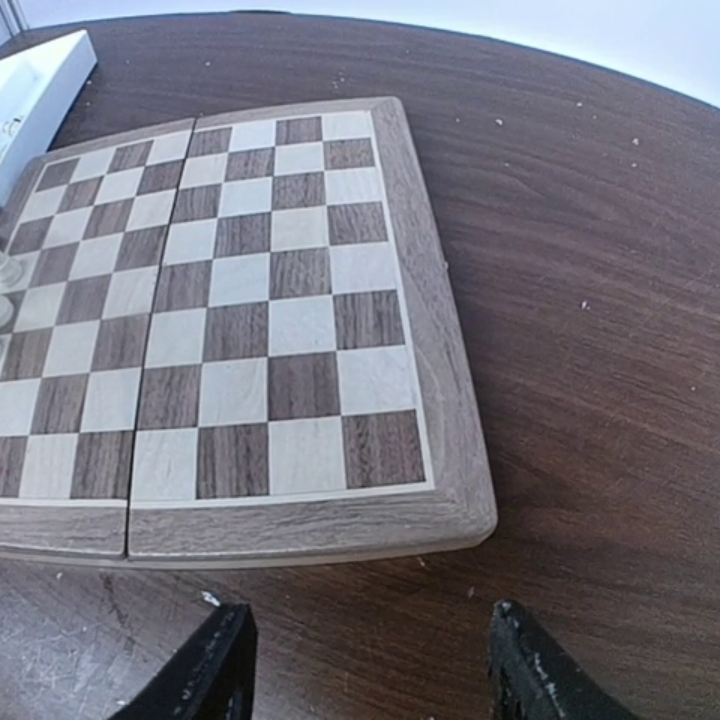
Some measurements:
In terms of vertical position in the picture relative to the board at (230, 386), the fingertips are further down.
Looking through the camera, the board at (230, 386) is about 21 cm away.
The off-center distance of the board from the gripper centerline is 6 cm left.
